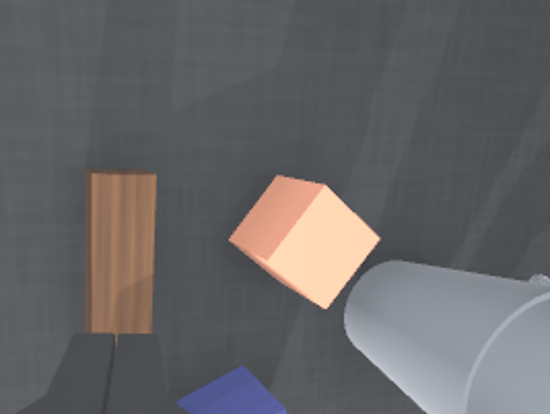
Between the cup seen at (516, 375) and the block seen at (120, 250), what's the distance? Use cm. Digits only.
22
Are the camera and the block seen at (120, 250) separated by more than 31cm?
No
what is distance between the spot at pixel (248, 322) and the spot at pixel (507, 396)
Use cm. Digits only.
14
